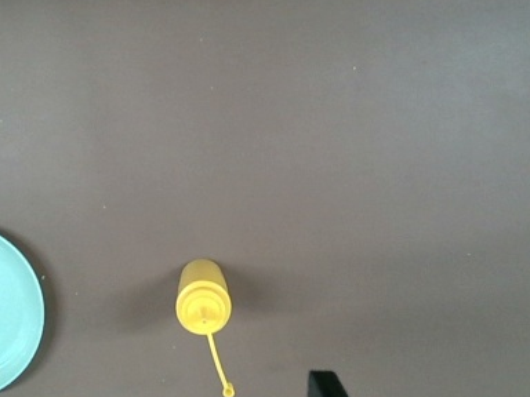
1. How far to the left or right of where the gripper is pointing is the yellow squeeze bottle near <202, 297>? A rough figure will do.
1 in right.
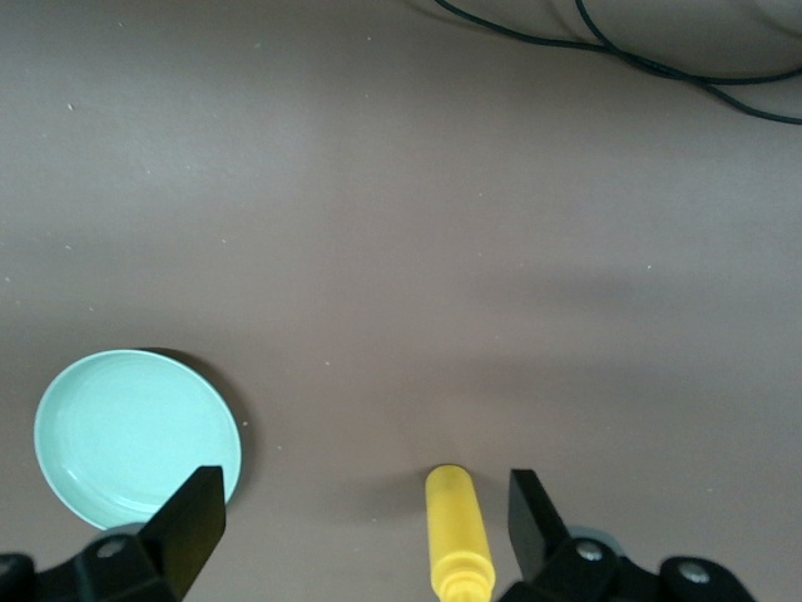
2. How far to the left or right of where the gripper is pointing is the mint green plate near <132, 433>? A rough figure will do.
10 in left.
